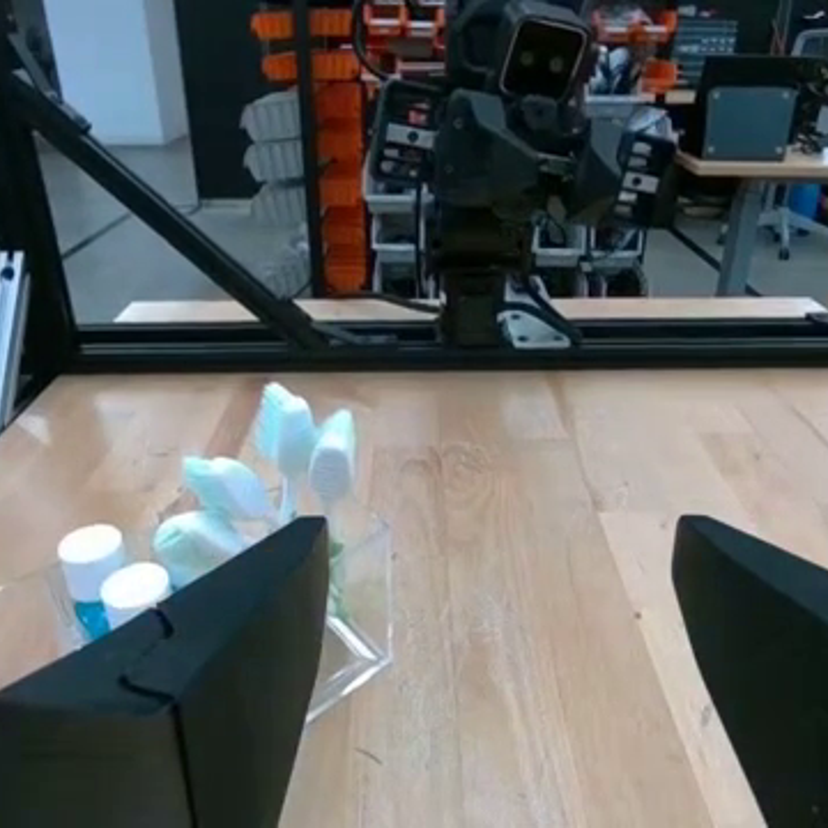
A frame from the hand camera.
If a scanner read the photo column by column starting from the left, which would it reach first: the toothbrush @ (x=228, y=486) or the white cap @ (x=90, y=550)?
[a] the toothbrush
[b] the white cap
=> b
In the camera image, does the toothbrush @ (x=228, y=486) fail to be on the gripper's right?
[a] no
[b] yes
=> b
